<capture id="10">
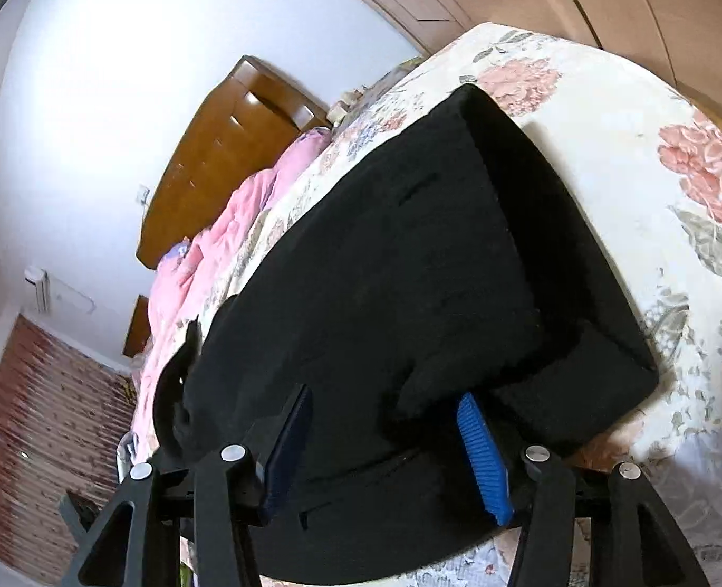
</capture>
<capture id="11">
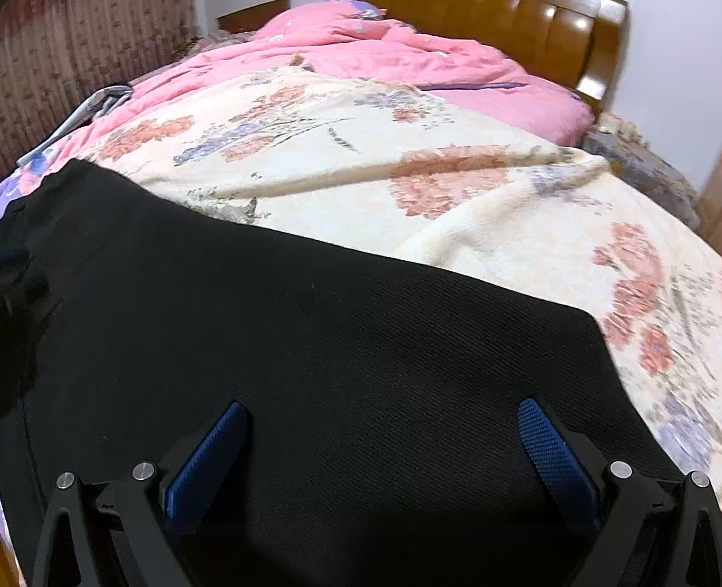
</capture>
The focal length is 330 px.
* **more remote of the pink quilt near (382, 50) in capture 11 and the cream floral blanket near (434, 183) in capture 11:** the pink quilt
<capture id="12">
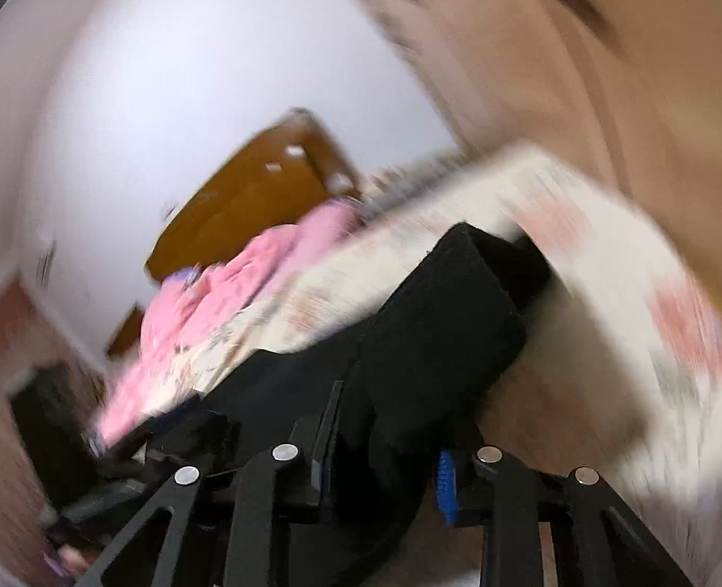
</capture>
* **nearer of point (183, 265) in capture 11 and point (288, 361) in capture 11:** point (288, 361) in capture 11
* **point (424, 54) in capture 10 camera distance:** 1.2 m
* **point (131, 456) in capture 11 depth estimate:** 0.1 m
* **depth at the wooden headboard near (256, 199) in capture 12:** 1.8 m
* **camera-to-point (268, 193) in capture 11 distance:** 0.2 m
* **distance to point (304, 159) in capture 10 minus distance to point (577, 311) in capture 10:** 1.2 m
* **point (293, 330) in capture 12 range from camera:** 0.5 m
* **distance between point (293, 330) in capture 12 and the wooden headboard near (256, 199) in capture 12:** 1.6 m
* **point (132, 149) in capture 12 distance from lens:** 1.8 m
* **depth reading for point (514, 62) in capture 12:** 0.3 m
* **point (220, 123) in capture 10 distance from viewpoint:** 1.5 m
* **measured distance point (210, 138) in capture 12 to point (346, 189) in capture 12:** 1.0 m
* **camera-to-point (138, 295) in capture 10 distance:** 2.6 m
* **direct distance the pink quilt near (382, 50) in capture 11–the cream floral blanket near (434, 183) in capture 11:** 1.0 m
